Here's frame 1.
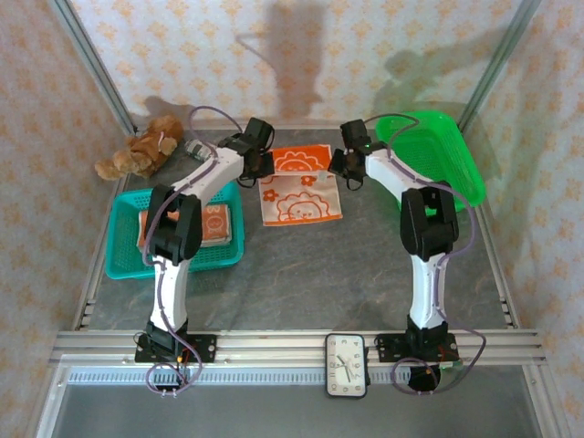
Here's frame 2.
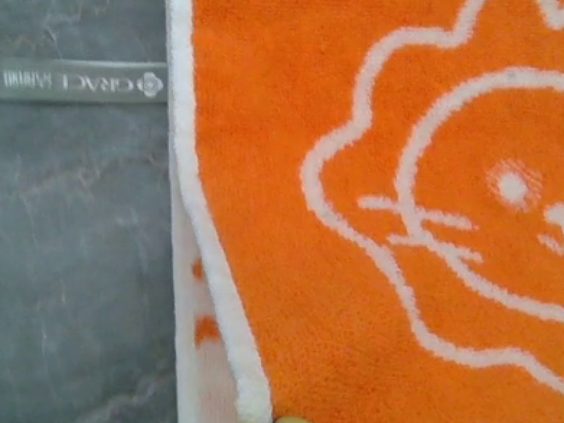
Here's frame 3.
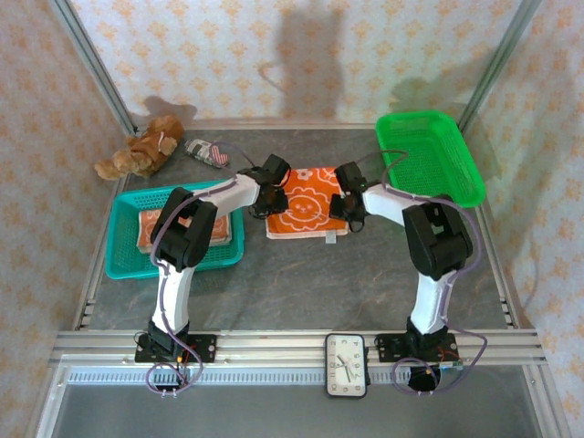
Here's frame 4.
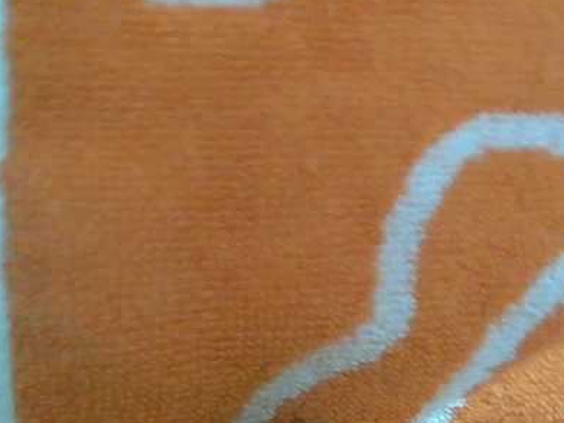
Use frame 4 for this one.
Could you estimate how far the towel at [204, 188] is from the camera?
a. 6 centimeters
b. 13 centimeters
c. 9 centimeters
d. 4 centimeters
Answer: c
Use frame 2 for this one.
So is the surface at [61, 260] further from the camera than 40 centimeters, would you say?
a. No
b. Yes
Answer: a
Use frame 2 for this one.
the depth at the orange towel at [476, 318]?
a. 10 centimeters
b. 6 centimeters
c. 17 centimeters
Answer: c
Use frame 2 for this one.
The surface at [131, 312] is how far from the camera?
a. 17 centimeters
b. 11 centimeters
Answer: a
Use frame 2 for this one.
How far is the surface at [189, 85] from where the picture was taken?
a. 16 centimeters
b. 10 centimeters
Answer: a
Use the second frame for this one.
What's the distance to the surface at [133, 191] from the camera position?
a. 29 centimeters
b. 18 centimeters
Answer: b
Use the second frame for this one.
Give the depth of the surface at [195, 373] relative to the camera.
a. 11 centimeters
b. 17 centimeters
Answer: b
